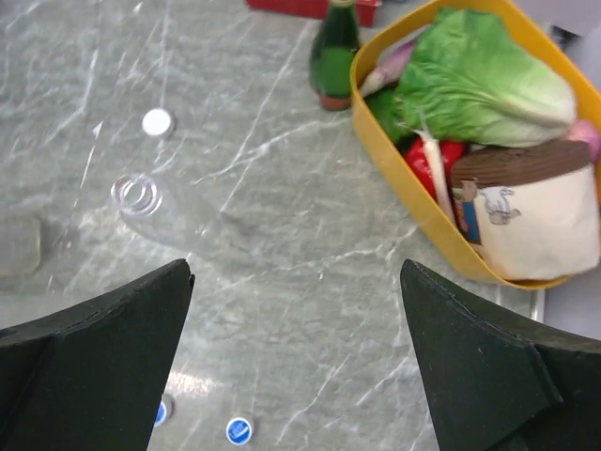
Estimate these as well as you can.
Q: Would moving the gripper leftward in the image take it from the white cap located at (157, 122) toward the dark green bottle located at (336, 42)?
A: no
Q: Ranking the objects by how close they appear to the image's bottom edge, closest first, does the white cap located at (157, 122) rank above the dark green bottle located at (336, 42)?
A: yes
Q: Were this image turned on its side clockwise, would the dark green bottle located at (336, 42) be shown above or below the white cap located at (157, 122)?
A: below
